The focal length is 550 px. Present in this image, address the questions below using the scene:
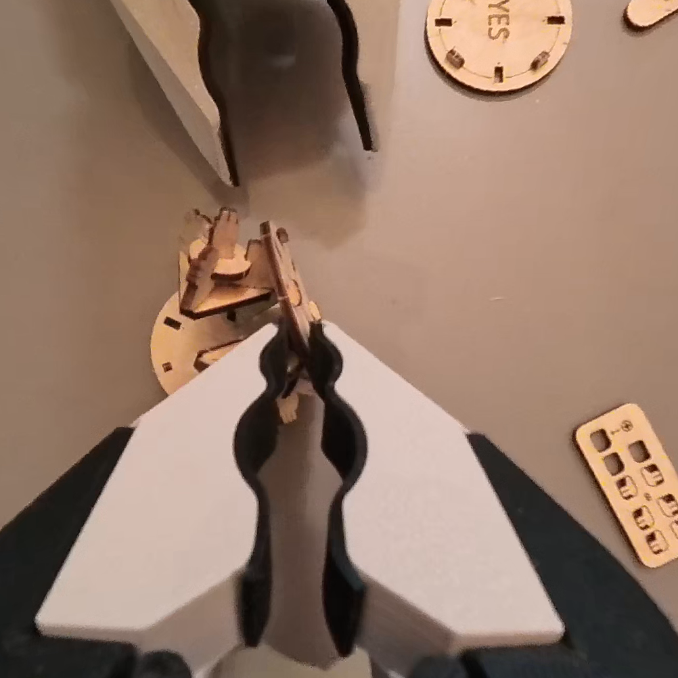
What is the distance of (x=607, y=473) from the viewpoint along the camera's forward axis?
0.640 feet

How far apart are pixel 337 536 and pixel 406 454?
21 mm

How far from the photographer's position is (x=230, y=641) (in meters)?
0.069

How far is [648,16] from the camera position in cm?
21.6

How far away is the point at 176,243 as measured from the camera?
8.20 inches

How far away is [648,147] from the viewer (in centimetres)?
21.3

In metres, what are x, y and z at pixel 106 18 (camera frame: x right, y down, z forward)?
(-0.093, -0.125, 0.219)

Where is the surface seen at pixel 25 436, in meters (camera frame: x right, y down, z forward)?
(-0.121, 0.039, 0.199)

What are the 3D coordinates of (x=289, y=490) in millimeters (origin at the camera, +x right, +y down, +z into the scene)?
(-19, 57, 197)

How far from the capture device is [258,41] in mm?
218

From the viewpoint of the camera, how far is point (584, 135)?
8.42 inches

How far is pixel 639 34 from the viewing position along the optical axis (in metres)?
0.219

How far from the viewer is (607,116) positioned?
215mm
